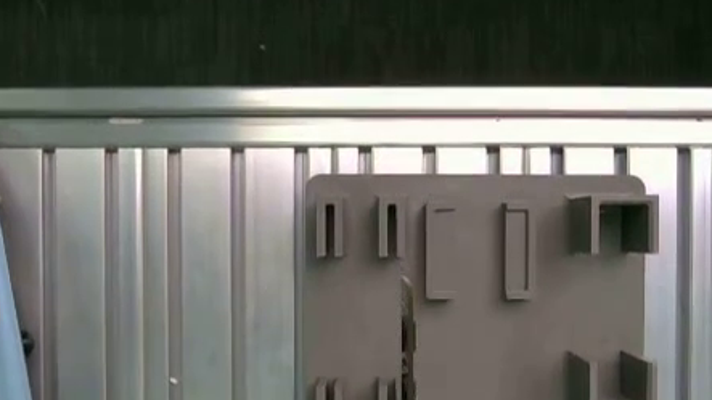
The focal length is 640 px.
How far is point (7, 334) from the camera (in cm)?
35.9
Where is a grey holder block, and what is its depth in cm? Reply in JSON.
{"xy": [606, 391], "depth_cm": 38.3}
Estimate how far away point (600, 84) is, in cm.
118.6
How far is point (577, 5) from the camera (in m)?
1.18
